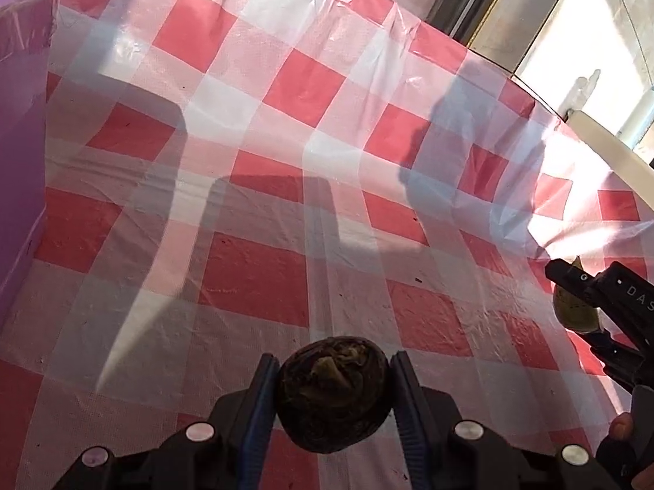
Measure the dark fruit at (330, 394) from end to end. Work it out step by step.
Actual size: about 3.8 cm
Endpoints: (278, 419), (389, 367)
Size in pixels = sqrt((389 - 278)^2 + (419 - 367)^2) = 123 px
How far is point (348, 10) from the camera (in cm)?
24.8
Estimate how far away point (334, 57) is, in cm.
27.5
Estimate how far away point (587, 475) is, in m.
0.05
